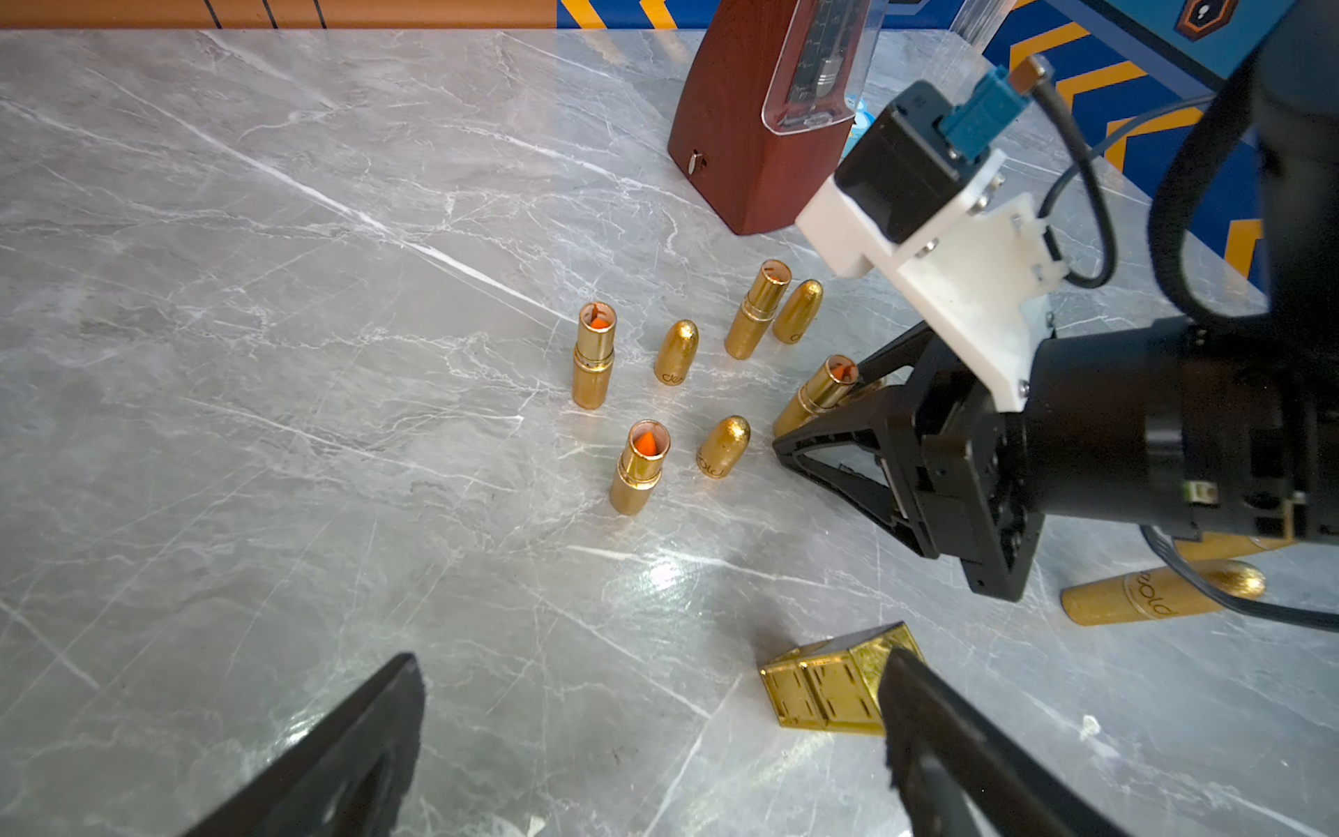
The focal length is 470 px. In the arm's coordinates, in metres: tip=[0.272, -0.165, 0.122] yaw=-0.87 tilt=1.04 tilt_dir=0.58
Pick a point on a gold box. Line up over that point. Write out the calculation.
Gold box: at (818, 689)
Where the gripper would land: (600, 699)
Error right in the image ≈ 0.069 m
Error up in the image ≈ 0.002 m
Image right, in the arm's axes = (cos(yaw), sin(yaw)) = (cos(-0.87), sin(-0.87)) = (0.645, -0.764)
Image up, in the arm's axes = (-sin(yaw), cos(yaw)) = (0.764, 0.645)
Move = error right × image right + error up × image up = 0.069 × (0.645, -0.764) + 0.002 × (0.764, 0.645) = (0.046, -0.051) m
Target = tip + move = (0.272, -0.165) + (0.046, -0.051) = (0.318, -0.216) m
Length of the move = √(0.046² + (-0.051)²) = 0.069 m
Lined up to begin with (within 0.02 m)? 0.069 ≥ 0.02, so no
